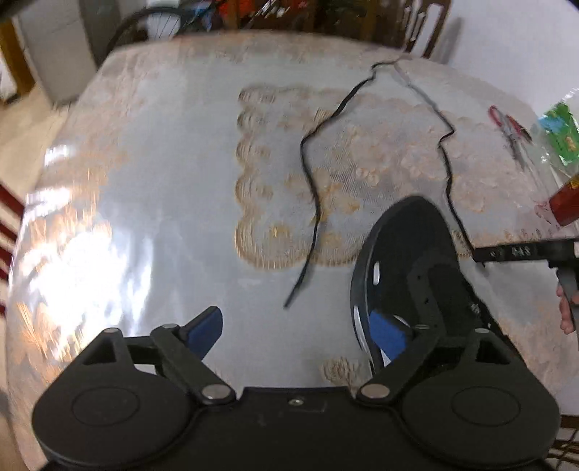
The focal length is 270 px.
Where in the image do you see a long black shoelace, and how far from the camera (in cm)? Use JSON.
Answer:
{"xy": [311, 188], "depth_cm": 29.9}

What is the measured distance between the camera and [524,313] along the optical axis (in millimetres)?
278

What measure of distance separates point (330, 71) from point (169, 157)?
0.327m

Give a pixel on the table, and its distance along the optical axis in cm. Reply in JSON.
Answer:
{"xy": [145, 181], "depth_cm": 27.4}

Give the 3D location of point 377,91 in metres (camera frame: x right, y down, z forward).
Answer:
(0.143, -0.275, 0.404)

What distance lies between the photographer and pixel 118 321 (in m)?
0.212

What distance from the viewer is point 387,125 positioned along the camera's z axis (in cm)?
36.7

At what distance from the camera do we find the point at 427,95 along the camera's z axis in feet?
1.427

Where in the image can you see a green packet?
[561,130]

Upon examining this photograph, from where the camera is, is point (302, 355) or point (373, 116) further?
point (373, 116)

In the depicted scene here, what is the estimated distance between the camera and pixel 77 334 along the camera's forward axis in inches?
7.70

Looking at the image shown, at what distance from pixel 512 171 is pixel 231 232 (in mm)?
530

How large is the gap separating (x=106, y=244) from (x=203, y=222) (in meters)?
0.114

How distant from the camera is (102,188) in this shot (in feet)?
0.861

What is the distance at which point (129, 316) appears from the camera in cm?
21.6

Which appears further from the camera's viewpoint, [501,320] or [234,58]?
[234,58]

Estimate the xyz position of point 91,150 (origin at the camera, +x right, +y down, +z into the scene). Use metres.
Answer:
(-0.290, -0.138, 0.281)

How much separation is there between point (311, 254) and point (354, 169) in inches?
5.08

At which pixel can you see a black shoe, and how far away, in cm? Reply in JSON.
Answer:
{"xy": [409, 261], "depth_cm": 20.9}

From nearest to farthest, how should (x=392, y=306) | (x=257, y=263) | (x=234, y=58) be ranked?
(x=392, y=306) < (x=257, y=263) < (x=234, y=58)

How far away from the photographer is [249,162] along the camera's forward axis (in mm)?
302
